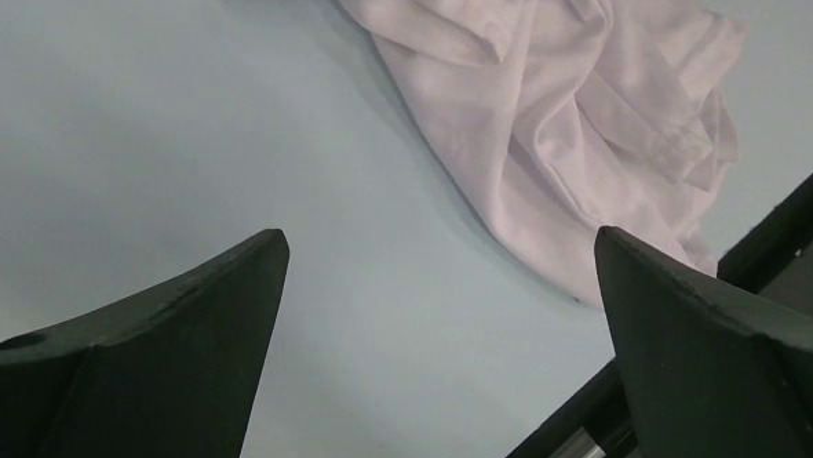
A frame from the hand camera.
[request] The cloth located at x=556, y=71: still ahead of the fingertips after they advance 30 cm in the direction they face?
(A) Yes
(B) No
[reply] (B)
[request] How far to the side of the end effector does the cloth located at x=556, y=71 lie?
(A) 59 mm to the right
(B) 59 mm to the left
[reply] (A)
